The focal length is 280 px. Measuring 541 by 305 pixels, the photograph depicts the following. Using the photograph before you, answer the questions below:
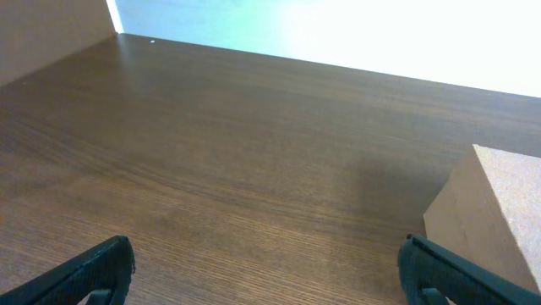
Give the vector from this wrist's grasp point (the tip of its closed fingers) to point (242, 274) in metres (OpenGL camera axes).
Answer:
(-0.024, -0.071, -0.143)

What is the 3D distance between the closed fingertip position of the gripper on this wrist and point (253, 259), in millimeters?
166

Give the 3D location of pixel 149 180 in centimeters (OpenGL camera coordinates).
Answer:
(-14.0, -3.1, -31.4)

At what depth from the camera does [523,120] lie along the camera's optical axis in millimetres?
458

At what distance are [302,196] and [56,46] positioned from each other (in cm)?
57.0

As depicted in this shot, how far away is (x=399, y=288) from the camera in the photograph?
23.5 centimetres

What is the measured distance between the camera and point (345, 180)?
1.080 ft

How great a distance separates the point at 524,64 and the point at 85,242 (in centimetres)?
72.5

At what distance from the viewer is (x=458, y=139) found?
1.337 ft

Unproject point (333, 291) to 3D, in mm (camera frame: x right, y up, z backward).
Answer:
(52, -117, -230)

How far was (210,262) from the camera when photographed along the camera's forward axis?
9.61 inches

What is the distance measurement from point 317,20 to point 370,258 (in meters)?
0.463

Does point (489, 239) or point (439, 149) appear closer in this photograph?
point (489, 239)

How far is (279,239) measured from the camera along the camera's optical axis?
0.871 ft

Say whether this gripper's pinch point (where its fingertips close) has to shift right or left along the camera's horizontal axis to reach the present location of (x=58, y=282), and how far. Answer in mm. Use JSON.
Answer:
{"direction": "left", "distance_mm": 48}

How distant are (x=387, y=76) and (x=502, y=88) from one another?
0.219 meters

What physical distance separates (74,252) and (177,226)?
0.089 meters

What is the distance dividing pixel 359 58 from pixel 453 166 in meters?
0.303

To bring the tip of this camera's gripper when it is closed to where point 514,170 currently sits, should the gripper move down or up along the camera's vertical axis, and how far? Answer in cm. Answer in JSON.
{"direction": "up", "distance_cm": 2.0}

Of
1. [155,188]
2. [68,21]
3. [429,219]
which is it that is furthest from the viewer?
[68,21]

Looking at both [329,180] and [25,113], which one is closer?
[329,180]

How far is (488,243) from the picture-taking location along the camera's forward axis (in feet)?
0.594

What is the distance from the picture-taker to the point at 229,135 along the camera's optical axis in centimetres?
38.6

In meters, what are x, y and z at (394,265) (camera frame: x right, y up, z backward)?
(0.113, -0.103, -0.251)

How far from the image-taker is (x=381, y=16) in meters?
0.510

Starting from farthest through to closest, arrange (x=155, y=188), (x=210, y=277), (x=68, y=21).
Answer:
(x=68, y=21) > (x=155, y=188) > (x=210, y=277)

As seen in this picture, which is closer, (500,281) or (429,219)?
(500,281)
